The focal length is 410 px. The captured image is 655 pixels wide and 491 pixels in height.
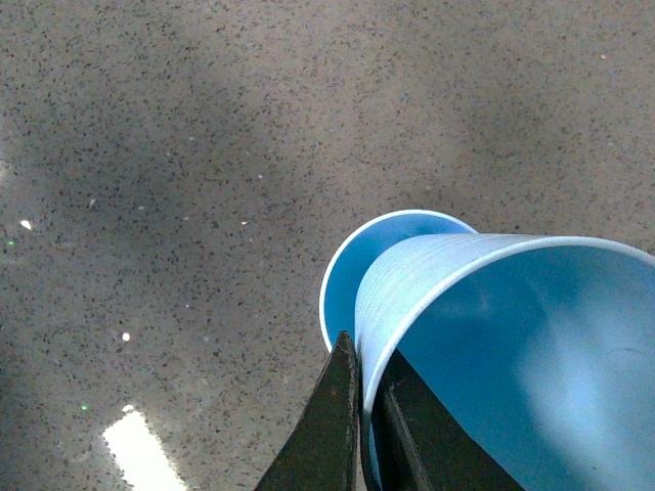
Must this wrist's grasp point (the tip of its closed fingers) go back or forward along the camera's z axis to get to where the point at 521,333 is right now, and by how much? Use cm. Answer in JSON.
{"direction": "forward", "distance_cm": 4.1}

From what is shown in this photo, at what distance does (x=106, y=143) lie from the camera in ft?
0.779

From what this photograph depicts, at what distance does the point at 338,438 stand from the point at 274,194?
0.190 m

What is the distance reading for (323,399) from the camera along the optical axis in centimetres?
7.4

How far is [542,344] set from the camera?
0.134 m

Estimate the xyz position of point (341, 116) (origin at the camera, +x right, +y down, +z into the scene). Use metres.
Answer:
(0.008, -0.083, 0.251)

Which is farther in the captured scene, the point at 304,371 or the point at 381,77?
the point at 381,77

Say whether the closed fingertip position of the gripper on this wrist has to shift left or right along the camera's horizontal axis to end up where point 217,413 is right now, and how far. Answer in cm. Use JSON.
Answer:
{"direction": "left", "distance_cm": 6.9}

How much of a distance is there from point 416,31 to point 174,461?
0.972ft

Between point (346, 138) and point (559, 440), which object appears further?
point (346, 138)

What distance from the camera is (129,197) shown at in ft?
0.770

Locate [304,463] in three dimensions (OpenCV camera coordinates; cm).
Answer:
(-0.3, 3.2, 6.0)

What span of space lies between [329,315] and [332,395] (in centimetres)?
8.4

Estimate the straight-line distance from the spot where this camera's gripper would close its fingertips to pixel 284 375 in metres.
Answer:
0.141

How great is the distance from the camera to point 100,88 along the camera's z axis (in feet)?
0.791

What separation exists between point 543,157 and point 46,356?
31.7 cm

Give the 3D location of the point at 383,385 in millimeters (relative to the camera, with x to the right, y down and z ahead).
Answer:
(11, 26, 79)

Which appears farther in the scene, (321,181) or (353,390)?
(321,181)

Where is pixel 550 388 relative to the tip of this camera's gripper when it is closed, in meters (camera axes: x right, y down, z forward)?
(0.063, 0.021, 0.028)

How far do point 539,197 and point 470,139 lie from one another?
57 millimetres

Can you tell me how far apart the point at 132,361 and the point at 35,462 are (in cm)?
7.0

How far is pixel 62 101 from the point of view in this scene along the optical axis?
0.782ft

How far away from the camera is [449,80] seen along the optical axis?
26.0 centimetres

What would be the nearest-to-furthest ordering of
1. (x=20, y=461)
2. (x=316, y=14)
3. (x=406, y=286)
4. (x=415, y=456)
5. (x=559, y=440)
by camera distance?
(x=415, y=456) → (x=406, y=286) → (x=559, y=440) → (x=20, y=461) → (x=316, y=14)

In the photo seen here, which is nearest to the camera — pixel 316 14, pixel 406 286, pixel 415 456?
pixel 415 456

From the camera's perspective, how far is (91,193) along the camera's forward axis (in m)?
0.233

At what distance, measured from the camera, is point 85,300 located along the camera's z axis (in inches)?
8.91
